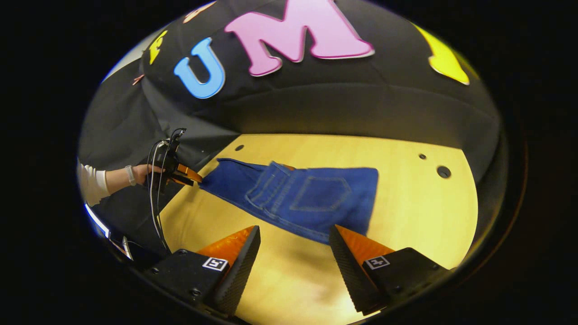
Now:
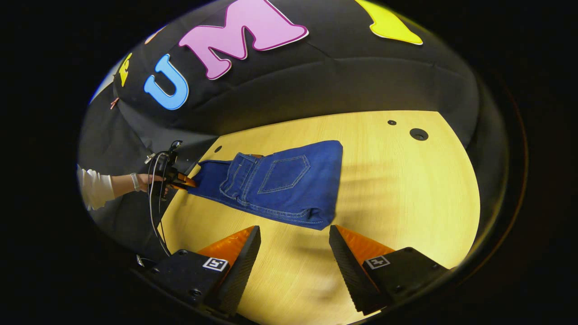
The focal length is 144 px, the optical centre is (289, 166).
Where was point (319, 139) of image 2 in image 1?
[355, 162]
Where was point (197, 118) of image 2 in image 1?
[223, 112]
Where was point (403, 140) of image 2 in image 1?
[429, 175]
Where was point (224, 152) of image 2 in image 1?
[246, 153]
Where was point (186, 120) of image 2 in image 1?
[211, 111]
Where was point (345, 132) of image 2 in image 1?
[378, 158]
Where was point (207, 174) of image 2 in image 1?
[227, 174]
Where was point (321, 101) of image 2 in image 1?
[362, 123]
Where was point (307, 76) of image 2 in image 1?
[357, 96]
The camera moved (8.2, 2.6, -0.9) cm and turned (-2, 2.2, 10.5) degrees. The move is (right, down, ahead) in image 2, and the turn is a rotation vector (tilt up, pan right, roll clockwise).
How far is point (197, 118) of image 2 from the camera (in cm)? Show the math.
Same point in image 1: (223, 112)
Lens distortion: too large to triangulate
Depth by eye ≈ 59.9 cm
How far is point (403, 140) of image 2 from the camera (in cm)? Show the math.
Same point in image 1: (429, 175)
Lens distortion: too large to triangulate
Depth by eye ≈ 27.2 cm
